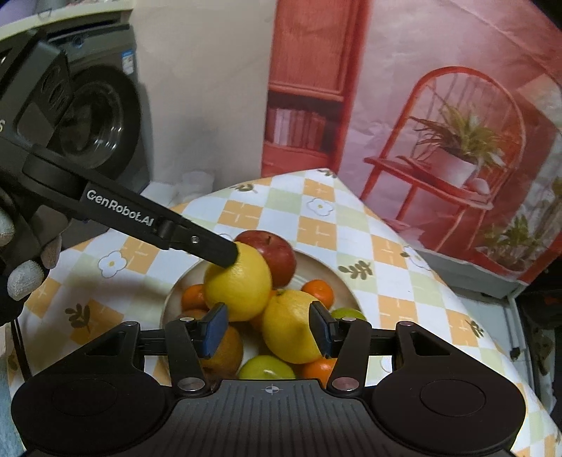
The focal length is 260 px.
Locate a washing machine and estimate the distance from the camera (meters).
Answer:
(102, 116), 0.819 meters

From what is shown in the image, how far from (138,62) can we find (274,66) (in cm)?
72.6

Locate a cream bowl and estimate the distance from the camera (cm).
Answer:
[318, 269], 28.6 cm

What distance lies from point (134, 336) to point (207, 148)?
3.626 feet

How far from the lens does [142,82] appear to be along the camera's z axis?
2.849ft

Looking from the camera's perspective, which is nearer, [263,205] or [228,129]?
[263,205]

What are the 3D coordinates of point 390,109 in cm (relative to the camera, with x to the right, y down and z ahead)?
(29.3, -32.8, 52.1)

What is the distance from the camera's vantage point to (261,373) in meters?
0.180

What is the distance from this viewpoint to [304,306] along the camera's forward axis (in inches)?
7.37

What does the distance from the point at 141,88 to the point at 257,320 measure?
1.149 m

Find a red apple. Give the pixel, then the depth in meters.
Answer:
[274,251], 0.247 meters

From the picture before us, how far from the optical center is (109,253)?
0.294m

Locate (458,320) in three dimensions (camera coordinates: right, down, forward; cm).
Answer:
(25.8, 10.2, 27.8)

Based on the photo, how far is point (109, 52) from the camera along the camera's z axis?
0.628 m

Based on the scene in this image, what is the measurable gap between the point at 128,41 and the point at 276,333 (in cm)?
117.3

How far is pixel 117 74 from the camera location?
0.688 m

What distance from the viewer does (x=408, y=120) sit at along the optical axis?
525 mm

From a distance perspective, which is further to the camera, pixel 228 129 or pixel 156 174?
pixel 156 174

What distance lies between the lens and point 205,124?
980 millimetres
